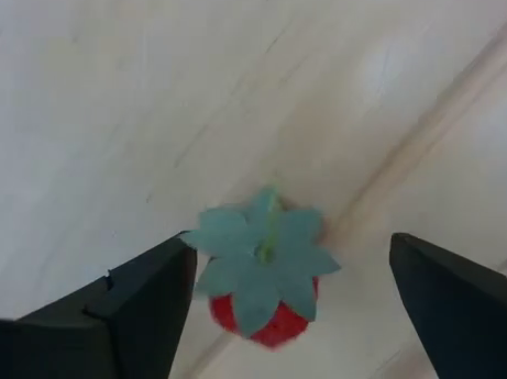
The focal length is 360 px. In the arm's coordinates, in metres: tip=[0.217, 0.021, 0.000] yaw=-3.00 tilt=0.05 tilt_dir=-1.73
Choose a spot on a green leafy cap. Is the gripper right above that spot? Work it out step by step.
Green leafy cap: pixel (262, 271)
Where the gripper would land: (295, 246)
Gap right in the image ≈ -0.010 m
Gap up in the image ≈ -0.002 m
Image right, in the arm's axes = (cos(yaw), sin(yaw)) = (cos(-3.00), sin(-3.00)) = (-0.990, -0.141)
Image up, in the arm's axes = (-sin(yaw), cos(yaw)) = (0.141, -0.990)
Move = gap right × image right + gap up × image up = -0.010 × (-0.990, -0.141) + (-0.002) × (0.141, -0.990) = (0.010, 0.003) m
Goal = tip + move = (0.217, 0.021) + (0.010, 0.003) = (0.227, 0.024) m
Distance to move = √(0.010² + 0.003²) = 0.010 m
Lined up (within 0.02 m)? 0.010 < 0.02, so yes
